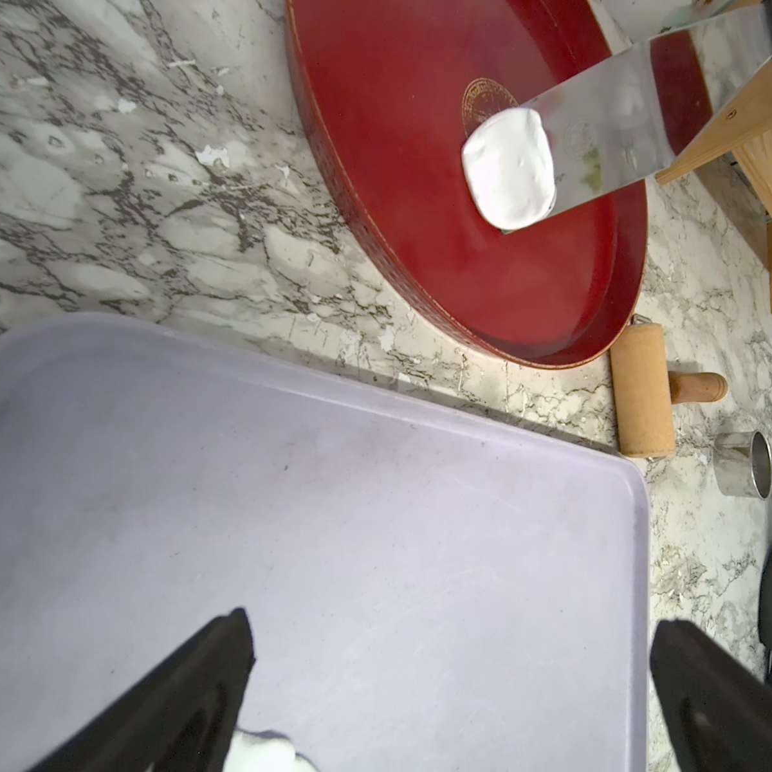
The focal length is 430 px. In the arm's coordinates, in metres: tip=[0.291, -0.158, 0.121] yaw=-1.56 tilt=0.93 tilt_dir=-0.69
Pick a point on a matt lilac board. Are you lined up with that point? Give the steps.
Matt lilac board: pixel (361, 535)
Spot straight below the gripper: (279, 568)
Gap right in the picture ≈ 0.037 m
Gap up in the picture ≈ 0.010 m
Picture right, in the arm's axes = (cos(yaw), sin(yaw)) = (cos(-1.56), sin(-1.56)) = (0.011, -1.000)
Picture up, in the arm's axes = (-sin(yaw), cos(yaw)) = (1.000, 0.011)
Move = gap right × picture right + gap up × picture up = 0.037 × (0.011, -1.000) + 0.010 × (1.000, 0.011) = (0.010, -0.037) m
New position = tip + move = (0.291, -0.158) + (0.010, -0.037) = (0.301, -0.195) m
Distance to move = √(0.010² + (-0.037)²) = 0.038 m
Lined up (within 0.02 m)? 0.038 ≥ 0.02, so no
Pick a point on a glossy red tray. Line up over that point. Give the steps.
Glossy red tray: pixel (395, 201)
Spot straight below the gripper: (279, 568)
Gap right in the picture ≈ 0.046 m
Gap up in the picture ≈ 0.170 m
Picture right, in the arm's axes = (cos(yaw), sin(yaw)) = (cos(-1.56), sin(-1.56)) = (0.011, -1.000)
Picture up, in the arm's axes = (-sin(yaw), cos(yaw)) = (1.000, 0.011)
Move = gap right × picture right + gap up × picture up = 0.046 × (0.011, -1.000) + 0.170 × (1.000, 0.011) = (0.171, -0.044) m
New position = tip + move = (0.291, -0.158) + (0.171, -0.044) = (0.462, -0.202) m
Distance to move = √(0.171² + (-0.044)²) = 0.177 m
Lined up to begin with (within 0.02 m)? 0.177 ≥ 0.02, so no
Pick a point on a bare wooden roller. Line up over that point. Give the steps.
Bare wooden roller: pixel (643, 394)
Spot straight below the gripper: (279, 568)
Gap right in the picture ≈ 0.254 m
Gap up in the picture ≈ 0.092 m
Picture right, in the arm's axes = (cos(yaw), sin(yaw)) = (cos(-1.56), sin(-1.56)) = (0.011, -1.000)
Picture up, in the arm's axes = (-sin(yaw), cos(yaw)) = (1.000, 0.011)
Move = gap right × picture right + gap up × picture up = 0.254 × (0.011, -1.000) + 0.092 × (1.000, 0.011) = (0.095, -0.253) m
New position = tip + move = (0.291, -0.158) + (0.095, -0.253) = (0.386, -0.411) m
Distance to move = √(0.095² + (-0.253)²) = 0.270 m
Lined up to begin with (within 0.02 m)? 0.270 ≥ 0.02, so no
